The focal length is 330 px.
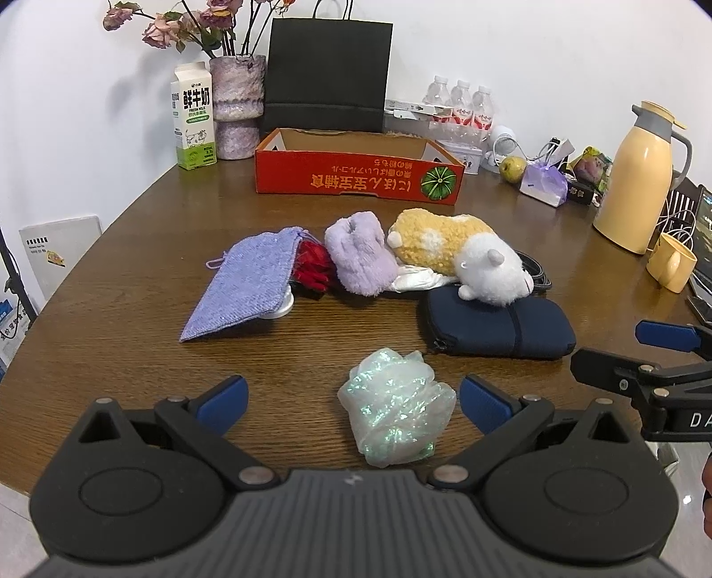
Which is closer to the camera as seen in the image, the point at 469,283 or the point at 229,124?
the point at 469,283

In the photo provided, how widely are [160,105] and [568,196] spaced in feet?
3.493

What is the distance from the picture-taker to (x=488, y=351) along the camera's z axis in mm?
241

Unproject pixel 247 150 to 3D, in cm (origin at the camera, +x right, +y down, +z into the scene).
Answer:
(-23.5, -32.1, 65.2)

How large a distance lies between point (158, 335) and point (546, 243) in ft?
1.700

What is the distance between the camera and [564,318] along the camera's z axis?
262 mm

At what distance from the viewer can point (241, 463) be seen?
0.062 metres

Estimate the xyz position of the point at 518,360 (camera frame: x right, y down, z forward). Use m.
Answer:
(0.137, 0.054, 0.249)

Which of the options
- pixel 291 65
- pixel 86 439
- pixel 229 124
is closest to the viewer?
pixel 86 439

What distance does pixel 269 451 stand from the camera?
17.7cm

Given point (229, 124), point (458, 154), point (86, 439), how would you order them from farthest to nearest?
point (458, 154)
point (229, 124)
point (86, 439)

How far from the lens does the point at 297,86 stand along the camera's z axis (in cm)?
57.9

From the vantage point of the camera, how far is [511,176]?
678 mm

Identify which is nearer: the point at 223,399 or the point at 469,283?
the point at 223,399

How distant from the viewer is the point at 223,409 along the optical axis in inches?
4.31

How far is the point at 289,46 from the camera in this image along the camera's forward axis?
0.524 metres

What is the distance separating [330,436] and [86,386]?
7.54 inches

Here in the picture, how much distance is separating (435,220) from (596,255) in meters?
0.370

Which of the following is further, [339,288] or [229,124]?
[229,124]

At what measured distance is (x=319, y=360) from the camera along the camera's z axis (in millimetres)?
237

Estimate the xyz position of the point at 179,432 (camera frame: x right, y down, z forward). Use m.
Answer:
(-0.045, 0.035, 0.071)

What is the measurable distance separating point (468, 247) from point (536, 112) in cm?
80.8

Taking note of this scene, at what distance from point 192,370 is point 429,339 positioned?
18.6 centimetres
